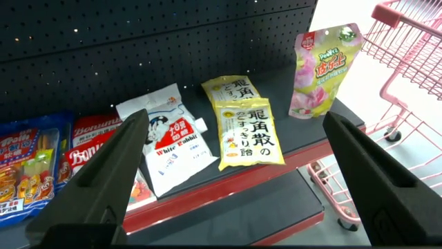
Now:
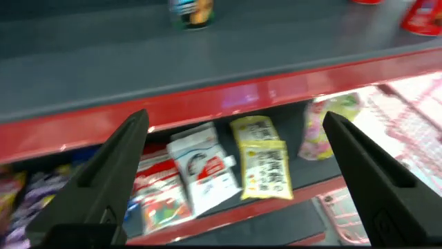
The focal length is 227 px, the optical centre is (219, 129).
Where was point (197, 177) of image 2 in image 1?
[157, 145]
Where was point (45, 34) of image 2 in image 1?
out of view
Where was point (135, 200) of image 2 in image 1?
hidden
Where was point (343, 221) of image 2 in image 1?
[342, 198]
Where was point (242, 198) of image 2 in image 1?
[220, 168]
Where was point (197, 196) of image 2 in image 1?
[156, 170]
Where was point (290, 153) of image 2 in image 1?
[276, 112]
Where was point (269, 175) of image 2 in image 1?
[253, 137]
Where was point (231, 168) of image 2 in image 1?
[201, 134]
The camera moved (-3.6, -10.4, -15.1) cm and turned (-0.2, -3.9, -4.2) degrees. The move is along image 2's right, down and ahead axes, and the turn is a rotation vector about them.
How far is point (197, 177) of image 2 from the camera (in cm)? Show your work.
In image 1: (157, 145)
Lens distortion: small
With the camera's turn undone = (157, 145) rotated by (0.2, 3.9, 4.2) degrees = (172, 140)
Shift in y = 140 − 177 = -37 px
Pixels from centre = 140 − 129 = 11 px
Depth = (focal length × move down − pixels from centre × move ahead) ÷ shift = (227 × (-10.4) − 11 × (-15.1)) ÷ (-37) = (-2360.8 − (-166.1)) ÷ (-37) = -2194.7 ÷ (-37) = 59.3 cm
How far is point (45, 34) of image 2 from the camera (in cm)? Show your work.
In image 1: out of view, so can't triangulate
Estimated depth ≈ 37.7 cm
